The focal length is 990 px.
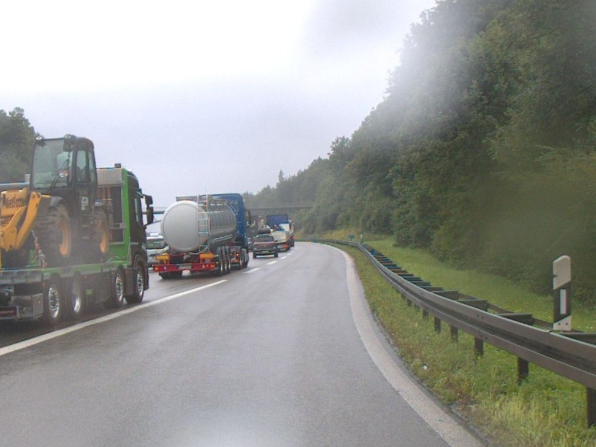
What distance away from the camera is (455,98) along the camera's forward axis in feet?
149

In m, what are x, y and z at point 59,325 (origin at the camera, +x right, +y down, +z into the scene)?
(-4.28, 1.74, 17.44)

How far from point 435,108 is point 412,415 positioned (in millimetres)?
38489

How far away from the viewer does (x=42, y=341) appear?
14.5 m

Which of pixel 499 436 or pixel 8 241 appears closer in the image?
pixel 499 436

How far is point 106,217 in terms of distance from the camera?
21834 mm

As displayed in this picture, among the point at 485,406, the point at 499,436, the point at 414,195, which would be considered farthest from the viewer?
the point at 414,195

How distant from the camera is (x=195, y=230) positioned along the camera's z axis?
39.2 meters

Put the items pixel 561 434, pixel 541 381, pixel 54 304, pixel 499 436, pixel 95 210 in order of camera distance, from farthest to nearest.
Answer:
pixel 95 210
pixel 54 304
pixel 541 381
pixel 499 436
pixel 561 434

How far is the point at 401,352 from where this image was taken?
527 inches

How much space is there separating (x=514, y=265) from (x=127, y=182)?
58.4ft

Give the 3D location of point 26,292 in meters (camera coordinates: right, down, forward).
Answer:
(-4.65, 1.13, 16.68)

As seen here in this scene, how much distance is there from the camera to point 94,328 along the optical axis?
16685 millimetres

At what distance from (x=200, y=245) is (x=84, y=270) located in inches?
774

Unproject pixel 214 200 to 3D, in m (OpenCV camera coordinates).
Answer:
(-3.47, -0.93, 40.78)

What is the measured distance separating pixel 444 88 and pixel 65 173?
98.5 feet

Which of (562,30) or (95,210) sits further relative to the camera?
(562,30)

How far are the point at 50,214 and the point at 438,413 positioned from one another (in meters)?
11.3

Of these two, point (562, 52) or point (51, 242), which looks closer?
point (51, 242)

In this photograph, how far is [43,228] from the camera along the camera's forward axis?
18127 mm

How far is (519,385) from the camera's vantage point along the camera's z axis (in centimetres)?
967

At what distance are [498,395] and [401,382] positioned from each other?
6.35 feet

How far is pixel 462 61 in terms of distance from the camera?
4604 centimetres
